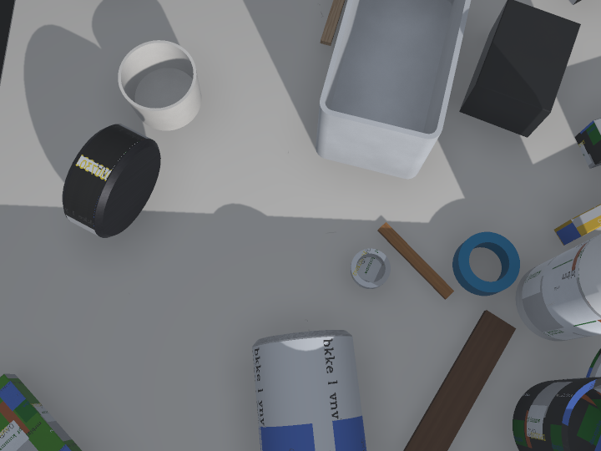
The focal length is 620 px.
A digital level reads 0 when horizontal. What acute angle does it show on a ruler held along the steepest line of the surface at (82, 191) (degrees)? Roughly 33°.
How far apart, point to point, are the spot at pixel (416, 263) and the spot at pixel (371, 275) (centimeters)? Roughly 3.8 centimeters.
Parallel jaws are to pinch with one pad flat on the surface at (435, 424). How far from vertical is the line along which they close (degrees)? Roughly 0°.
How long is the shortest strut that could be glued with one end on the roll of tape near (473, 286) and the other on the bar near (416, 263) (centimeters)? Roughly 0.9 centimeters.
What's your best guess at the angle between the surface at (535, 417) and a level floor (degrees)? Roughly 89°.
